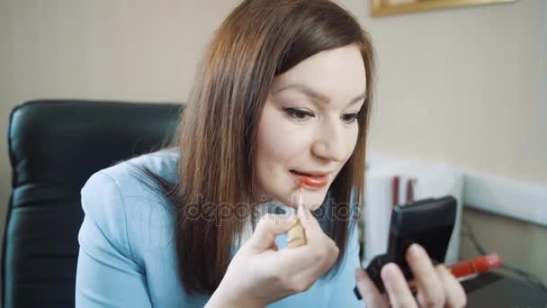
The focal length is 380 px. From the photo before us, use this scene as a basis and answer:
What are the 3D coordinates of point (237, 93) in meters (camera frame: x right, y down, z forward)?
(-0.04, -0.07, 0.43)

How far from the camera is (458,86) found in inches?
34.6

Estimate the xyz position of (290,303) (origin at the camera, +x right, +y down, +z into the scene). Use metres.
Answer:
(0.02, 0.22, 0.55)

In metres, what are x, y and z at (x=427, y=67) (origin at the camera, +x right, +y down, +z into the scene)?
(0.38, -0.21, 0.93)

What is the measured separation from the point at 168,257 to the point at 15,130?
301 mm

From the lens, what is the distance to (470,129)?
0.87 metres

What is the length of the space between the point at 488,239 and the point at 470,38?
0.46 meters

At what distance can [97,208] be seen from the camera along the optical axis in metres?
0.46

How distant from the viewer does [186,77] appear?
83 centimetres

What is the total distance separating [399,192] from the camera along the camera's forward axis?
874mm

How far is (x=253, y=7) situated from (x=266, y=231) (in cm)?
26

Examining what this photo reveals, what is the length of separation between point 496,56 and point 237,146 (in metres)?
0.66

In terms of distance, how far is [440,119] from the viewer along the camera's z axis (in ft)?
3.05

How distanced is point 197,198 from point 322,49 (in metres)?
0.23

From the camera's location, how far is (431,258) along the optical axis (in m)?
0.34

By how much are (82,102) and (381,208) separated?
0.65 metres

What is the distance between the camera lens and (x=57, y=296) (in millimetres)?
570

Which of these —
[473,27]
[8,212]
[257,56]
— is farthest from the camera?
[473,27]

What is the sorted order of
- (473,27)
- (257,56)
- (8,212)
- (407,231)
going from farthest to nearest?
(473,27) → (8,212) → (257,56) → (407,231)

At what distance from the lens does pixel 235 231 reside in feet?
1.60

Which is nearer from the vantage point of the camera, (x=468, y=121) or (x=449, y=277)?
(x=449, y=277)

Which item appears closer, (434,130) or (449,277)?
(449,277)

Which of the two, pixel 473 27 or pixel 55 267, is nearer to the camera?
pixel 55 267
